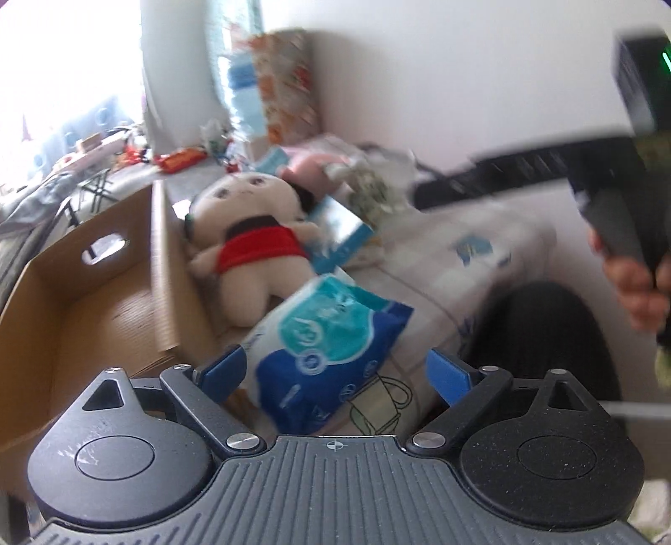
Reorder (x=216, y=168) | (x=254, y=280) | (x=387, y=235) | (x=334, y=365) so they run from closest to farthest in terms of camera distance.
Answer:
1. (x=334, y=365)
2. (x=254, y=280)
3. (x=387, y=235)
4. (x=216, y=168)

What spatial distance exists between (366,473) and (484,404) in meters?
0.040

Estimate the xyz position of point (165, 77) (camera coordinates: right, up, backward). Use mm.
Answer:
(-1410, 1627, -1903)

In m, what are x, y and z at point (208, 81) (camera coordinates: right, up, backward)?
(-1.069, 1.610, -2.077)

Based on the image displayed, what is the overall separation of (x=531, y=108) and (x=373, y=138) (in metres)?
0.524

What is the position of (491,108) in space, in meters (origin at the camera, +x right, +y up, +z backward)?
(0.306, 0.335, -0.509)

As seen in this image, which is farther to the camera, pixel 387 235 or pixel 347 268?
pixel 387 235

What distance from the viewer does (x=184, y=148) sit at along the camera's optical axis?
2250 millimetres

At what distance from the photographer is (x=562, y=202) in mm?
464

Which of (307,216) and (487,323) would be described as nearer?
(487,323)

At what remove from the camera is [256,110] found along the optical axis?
3.618 feet

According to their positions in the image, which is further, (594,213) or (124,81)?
(124,81)

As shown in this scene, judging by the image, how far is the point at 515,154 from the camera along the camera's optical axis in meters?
0.108

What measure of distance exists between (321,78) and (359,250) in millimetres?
918

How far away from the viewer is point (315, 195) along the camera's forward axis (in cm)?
40.8

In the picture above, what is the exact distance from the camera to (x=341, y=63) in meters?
0.834

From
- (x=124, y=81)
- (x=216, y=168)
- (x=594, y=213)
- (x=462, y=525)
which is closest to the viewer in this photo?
(x=462, y=525)

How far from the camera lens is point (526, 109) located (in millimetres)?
444

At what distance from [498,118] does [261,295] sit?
55.6 centimetres

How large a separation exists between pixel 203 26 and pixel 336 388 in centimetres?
283.6

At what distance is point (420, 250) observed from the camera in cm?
35.4

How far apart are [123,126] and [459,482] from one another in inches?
159.57

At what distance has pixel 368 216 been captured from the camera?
15.24 inches
